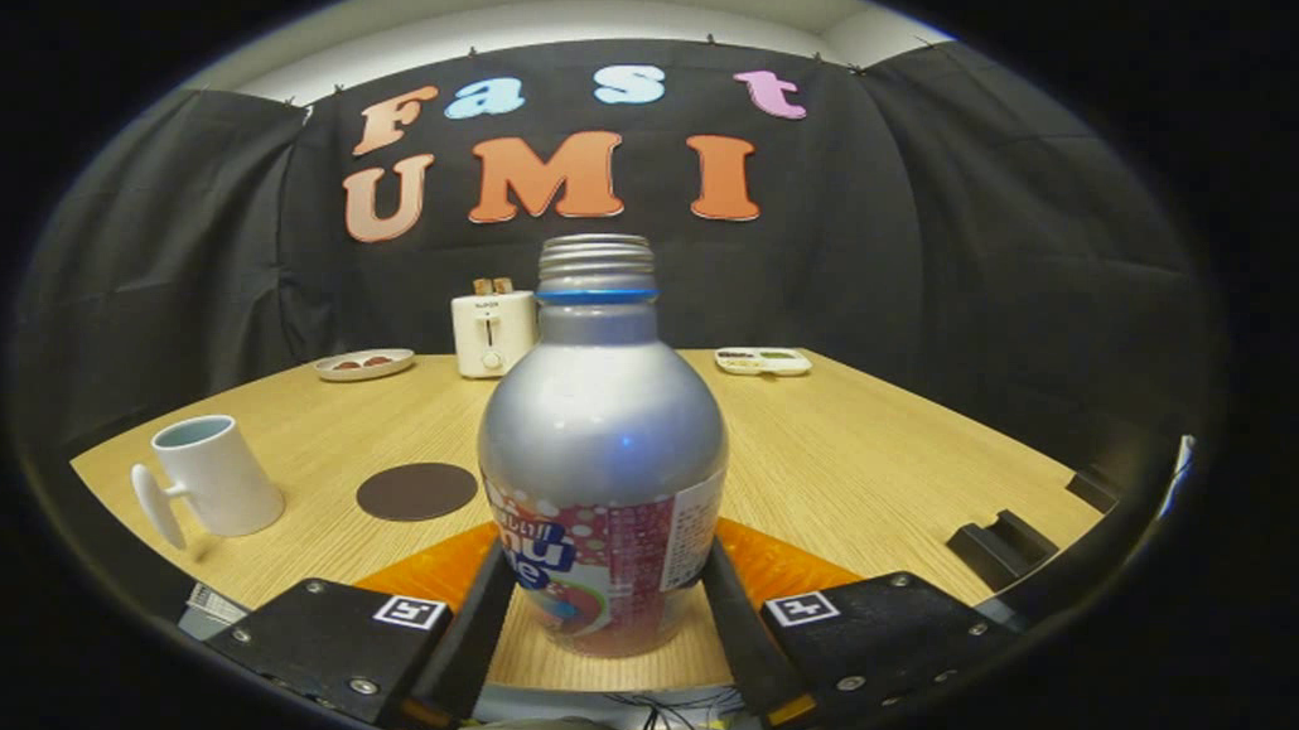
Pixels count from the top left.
Query: In this image, is the silver bottle near x=603, y=443 narrower than 8.1 cm?
Result: Yes
Query: How far is the silver bottle near x=603, y=443 from where the picture was taken?
Result: About 8.8 cm
